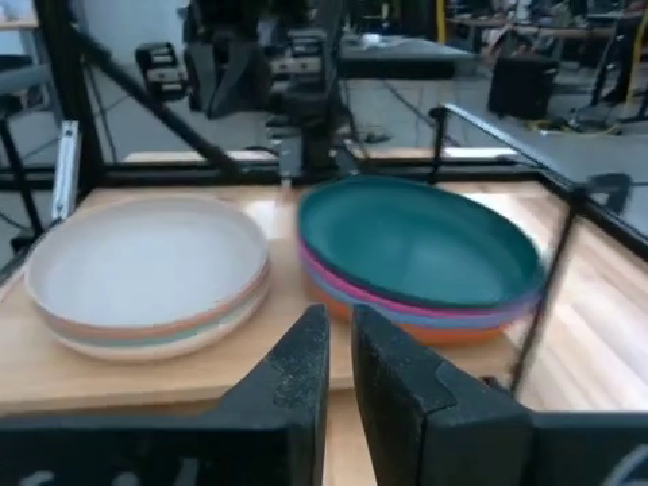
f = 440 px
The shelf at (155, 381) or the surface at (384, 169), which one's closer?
shelf at (155, 381)
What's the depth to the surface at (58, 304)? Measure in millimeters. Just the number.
315
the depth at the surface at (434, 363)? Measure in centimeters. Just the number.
7.3
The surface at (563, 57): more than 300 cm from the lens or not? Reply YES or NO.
YES
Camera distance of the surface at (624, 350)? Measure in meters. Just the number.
0.396
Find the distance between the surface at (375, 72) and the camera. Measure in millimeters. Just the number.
1109
